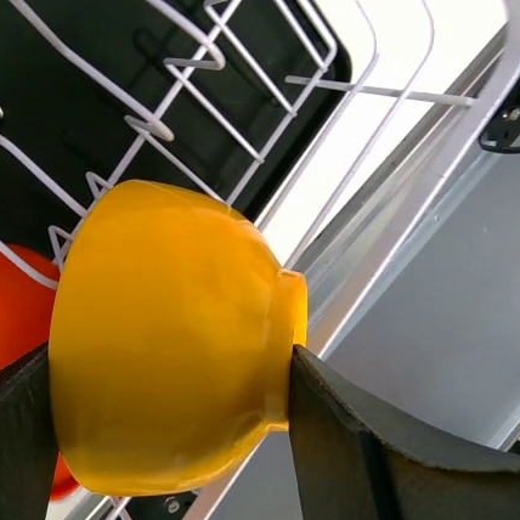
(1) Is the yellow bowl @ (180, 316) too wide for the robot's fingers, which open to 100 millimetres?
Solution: Nope.
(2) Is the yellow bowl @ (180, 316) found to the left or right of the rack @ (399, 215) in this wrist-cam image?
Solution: Left.
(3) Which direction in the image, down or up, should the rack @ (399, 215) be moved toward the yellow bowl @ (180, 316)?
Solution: Down.
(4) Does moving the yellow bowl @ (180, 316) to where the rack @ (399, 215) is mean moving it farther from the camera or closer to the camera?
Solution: Farther.
